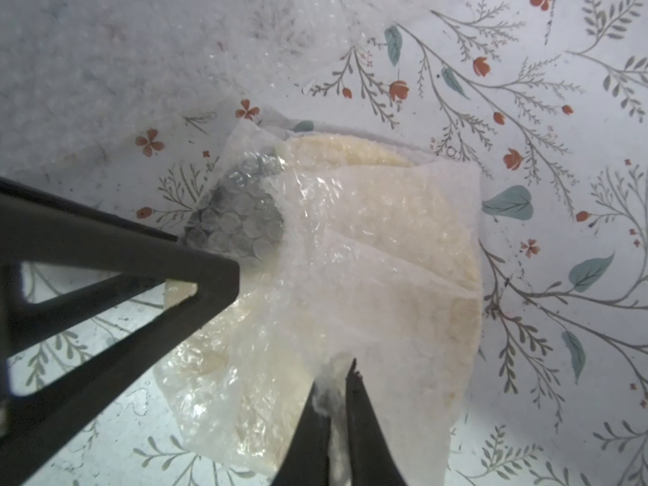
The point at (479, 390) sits fifteen centimetres from the camera.
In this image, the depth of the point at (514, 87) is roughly sixteen centimetres.
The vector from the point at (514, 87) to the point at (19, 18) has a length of twenty-eight centimetres.
